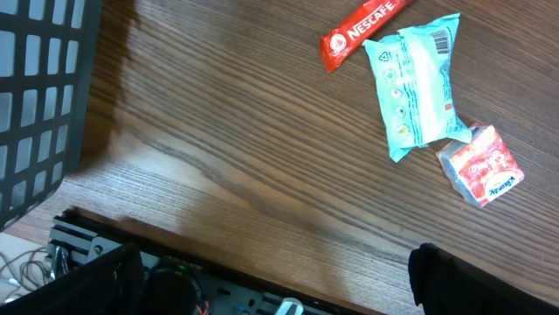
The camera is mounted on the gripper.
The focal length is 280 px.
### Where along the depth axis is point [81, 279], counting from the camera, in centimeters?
about 6.9 cm

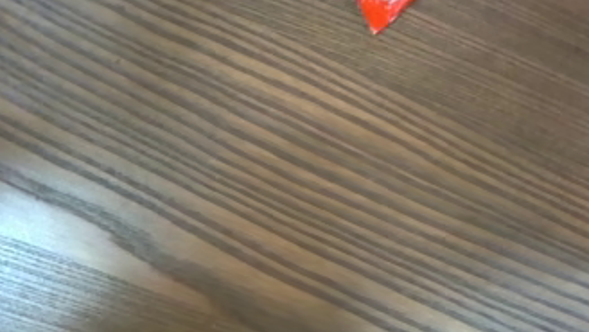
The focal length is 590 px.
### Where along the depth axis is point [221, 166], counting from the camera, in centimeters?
about 30.5 cm

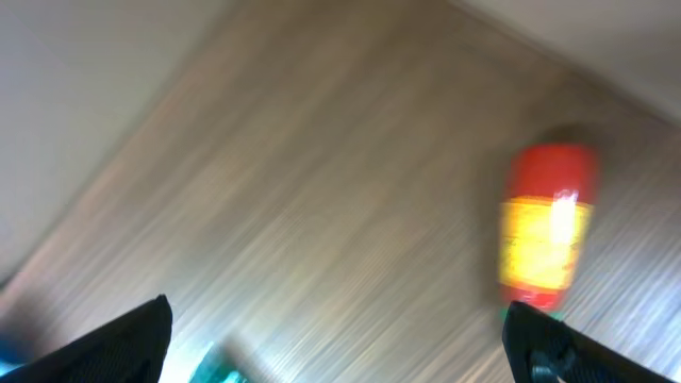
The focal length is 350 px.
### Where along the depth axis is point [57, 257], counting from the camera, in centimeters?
about 44.4 cm

